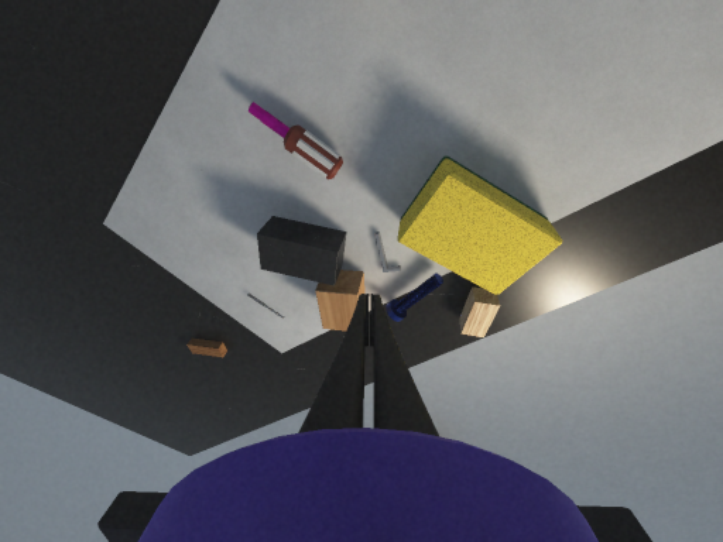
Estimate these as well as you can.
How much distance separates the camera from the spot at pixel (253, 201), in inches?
about 10 inches

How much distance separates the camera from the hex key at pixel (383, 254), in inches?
about 11 inches

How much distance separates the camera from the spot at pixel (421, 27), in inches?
about 7 inches

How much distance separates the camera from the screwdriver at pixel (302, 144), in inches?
about 8 inches

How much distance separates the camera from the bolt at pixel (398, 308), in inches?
about 12 inches

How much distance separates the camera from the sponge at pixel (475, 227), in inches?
about 8 inches

